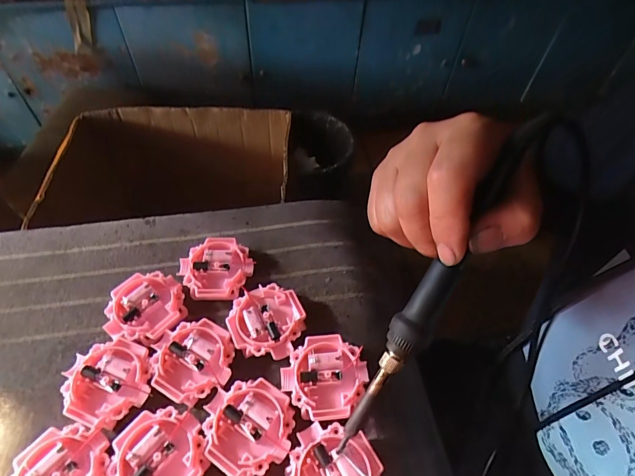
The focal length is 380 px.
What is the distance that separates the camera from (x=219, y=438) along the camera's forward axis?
22.8 centimetres

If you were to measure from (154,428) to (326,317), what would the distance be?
0.427ft

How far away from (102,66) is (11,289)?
1032mm

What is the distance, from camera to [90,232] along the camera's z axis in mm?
330

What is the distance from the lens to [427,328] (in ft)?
0.662

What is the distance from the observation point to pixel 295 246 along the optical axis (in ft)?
1.064

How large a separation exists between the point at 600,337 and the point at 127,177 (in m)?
0.874

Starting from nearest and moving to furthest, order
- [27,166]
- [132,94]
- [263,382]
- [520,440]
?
1. [263,382]
2. [520,440]
3. [27,166]
4. [132,94]

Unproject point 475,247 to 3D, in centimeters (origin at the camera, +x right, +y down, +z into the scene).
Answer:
(7.7, 0.5, 18.8)

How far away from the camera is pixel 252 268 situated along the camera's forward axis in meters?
0.302

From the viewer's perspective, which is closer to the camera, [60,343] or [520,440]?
[60,343]

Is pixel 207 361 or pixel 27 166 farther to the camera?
pixel 27 166

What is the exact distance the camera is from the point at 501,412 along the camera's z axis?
326 mm

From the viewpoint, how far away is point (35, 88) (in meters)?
1.087

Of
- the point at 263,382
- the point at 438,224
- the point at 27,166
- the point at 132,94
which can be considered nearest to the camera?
the point at 438,224

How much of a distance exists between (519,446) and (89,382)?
0.326 m

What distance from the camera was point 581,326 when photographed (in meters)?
0.252

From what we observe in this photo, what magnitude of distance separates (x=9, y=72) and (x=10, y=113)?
0.459ft

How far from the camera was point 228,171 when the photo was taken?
874mm

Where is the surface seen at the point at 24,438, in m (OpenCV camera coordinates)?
(-0.180, 0.123, 0.236)

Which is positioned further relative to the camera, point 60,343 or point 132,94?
point 132,94

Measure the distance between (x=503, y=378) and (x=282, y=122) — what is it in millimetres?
569

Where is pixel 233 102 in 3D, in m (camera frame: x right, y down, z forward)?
(-0.297, -0.482, 1.363)
